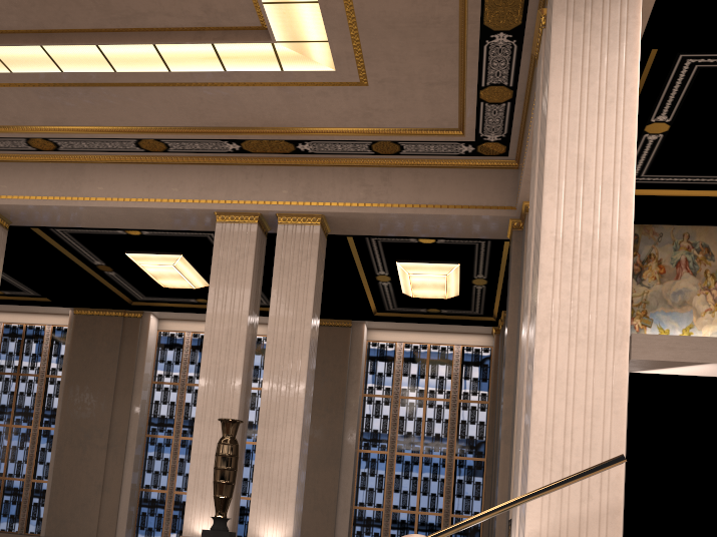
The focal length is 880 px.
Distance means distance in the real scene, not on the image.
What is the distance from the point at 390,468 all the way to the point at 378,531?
149 centimetres

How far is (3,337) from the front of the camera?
73.5 feet

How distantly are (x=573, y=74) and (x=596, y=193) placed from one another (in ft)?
3.40

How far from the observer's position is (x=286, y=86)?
41.4 feet

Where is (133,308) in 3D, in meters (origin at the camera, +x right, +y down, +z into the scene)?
(-5.47, 0.95, 21.37)

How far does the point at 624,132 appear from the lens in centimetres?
740

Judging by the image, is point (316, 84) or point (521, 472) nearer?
point (521, 472)

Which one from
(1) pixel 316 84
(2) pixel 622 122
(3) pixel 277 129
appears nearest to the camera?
(2) pixel 622 122

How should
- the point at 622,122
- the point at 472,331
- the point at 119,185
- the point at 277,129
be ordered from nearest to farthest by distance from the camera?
the point at 622,122 → the point at 277,129 → the point at 119,185 → the point at 472,331

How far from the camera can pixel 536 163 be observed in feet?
28.0

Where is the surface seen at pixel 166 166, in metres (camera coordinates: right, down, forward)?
(-3.16, -1.66, 14.85)

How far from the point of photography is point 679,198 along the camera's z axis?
514 inches

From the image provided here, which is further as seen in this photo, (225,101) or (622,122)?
(225,101)

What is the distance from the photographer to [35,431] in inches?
847

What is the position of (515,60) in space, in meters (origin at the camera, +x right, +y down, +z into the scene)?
(1.91, -2.50, 11.50)

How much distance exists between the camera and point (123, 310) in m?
21.5

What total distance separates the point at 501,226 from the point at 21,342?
45.0 feet

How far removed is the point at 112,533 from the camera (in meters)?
19.9

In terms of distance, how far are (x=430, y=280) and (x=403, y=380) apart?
4.45m

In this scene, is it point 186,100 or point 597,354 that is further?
point 186,100

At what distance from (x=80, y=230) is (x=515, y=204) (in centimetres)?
799

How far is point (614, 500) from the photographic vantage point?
21.4ft

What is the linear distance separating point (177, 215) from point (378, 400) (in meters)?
7.94
